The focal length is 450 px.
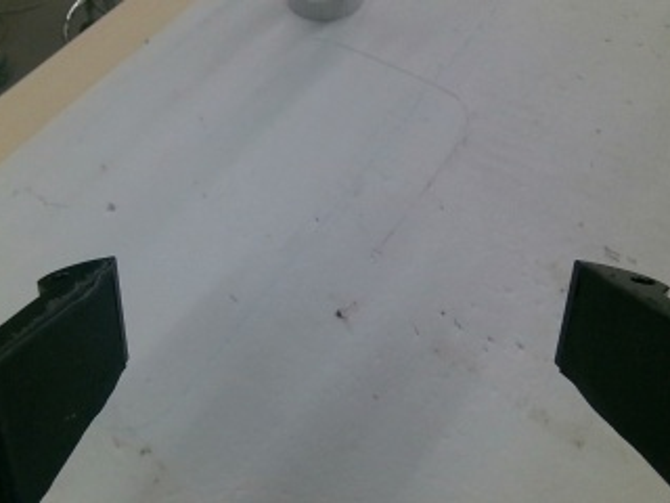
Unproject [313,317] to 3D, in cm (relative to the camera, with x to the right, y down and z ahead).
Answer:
(-1.2, 3.4, 23.3)

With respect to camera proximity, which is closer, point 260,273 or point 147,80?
point 260,273

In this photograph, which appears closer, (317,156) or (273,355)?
(273,355)

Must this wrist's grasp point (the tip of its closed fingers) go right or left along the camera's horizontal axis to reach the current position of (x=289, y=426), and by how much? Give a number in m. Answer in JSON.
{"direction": "left", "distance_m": 0.021}

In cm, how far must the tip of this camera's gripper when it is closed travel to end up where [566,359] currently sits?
5.2

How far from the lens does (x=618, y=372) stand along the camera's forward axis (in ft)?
0.280

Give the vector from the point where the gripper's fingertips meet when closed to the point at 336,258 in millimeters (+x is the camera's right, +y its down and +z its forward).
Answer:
(0, -2, 135)

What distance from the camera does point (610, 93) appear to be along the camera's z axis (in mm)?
301

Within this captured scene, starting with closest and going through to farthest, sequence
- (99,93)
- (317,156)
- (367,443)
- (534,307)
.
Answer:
(367,443) < (534,307) < (317,156) < (99,93)

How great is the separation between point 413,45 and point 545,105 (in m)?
0.098

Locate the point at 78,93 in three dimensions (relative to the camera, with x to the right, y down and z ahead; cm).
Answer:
(-19.9, -12.3, 33.3)

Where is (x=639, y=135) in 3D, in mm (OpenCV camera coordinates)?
(180, -69, 285)

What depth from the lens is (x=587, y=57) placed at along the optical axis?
0.316 metres

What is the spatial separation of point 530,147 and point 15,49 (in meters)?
1.578

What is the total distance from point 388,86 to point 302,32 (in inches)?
3.30

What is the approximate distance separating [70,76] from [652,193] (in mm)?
409

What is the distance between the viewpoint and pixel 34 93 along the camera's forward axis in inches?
13.18

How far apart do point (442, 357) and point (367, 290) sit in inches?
1.93

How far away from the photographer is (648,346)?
0.079 meters

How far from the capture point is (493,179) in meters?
0.271

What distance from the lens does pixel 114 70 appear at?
0.319 meters

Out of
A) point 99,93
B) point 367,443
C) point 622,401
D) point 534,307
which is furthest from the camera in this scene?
point 99,93

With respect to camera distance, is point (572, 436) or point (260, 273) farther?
point (260, 273)

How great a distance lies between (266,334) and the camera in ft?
0.751

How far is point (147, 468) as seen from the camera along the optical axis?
20.0 centimetres

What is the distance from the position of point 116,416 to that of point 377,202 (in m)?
0.177

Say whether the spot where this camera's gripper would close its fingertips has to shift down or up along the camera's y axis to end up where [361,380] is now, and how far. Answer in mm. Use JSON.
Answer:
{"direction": "down", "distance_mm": 55}
